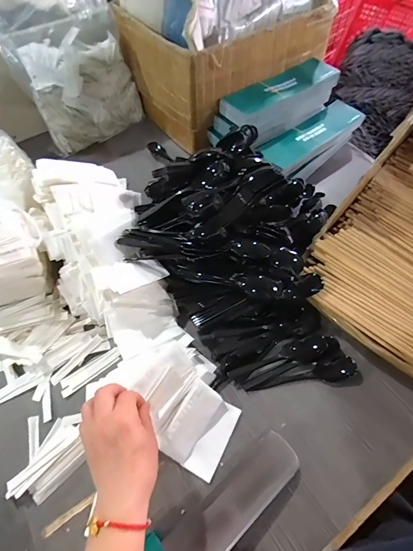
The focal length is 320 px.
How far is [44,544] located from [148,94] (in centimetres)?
82.2

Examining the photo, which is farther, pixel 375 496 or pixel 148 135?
pixel 148 135

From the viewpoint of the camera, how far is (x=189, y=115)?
0.657m

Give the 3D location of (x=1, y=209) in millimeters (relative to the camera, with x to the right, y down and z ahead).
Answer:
(-306, -99, 479)

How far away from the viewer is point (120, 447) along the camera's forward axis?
1.033ft

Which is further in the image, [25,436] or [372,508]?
[25,436]

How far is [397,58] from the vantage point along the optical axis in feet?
4.256

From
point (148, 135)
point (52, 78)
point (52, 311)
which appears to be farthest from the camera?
point (148, 135)

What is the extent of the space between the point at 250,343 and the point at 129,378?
18.7 cm

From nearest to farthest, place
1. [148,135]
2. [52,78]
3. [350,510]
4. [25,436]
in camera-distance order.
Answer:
[350,510] → [25,436] → [52,78] → [148,135]

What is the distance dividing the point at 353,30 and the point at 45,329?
171.3cm

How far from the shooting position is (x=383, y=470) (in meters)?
0.408

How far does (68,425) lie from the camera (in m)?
0.442

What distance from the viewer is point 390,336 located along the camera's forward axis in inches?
17.52

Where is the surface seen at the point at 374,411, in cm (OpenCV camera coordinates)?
(23.4, 19.0, 44.6)

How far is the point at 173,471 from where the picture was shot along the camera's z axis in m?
0.409

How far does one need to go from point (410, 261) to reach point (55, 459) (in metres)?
0.578

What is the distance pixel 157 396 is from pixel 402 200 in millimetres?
479

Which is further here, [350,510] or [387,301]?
[387,301]

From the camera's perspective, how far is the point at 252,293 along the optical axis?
0.461 metres

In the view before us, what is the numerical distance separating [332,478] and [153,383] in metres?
0.255

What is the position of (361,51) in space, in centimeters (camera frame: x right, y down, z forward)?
(66.7, -96.5, 138.3)

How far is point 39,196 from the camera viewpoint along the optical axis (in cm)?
52.8
